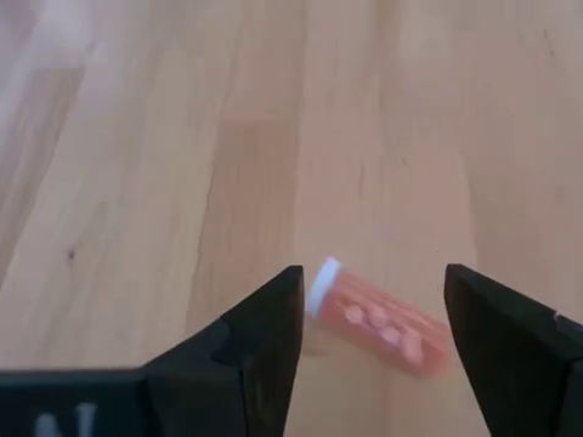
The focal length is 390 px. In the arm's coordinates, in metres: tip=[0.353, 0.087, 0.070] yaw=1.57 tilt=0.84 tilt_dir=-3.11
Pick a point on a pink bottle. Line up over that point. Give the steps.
Pink bottle: pixel (371, 322)
Going straight down, the gripper lands at: (366, 337)
Gap right in the image: about 0.002 m
Gap up in the image: about 0.007 m
Image right, in the arm's axes = (cos(yaw), sin(yaw)) = (cos(1.57), sin(1.57)) = (0.001, 1.000)
Image up, in the arm's axes = (-sin(yaw), cos(yaw)) = (-1.000, 0.001)
Move = gap right * image right + gap up * image up = 0.002 * (0.001, 1.000) + 0.007 * (-1.000, 0.001) = (-0.007, 0.002) m
Goal = tip + move = (0.353, 0.087) + (-0.007, 0.002) = (0.346, 0.089) m
Distance to move = sqrt((-0.007)^2 + 0.002^2) = 0.007 m
Lined up before moving (within 0.02 m)? 0.007 < 0.02, so yes
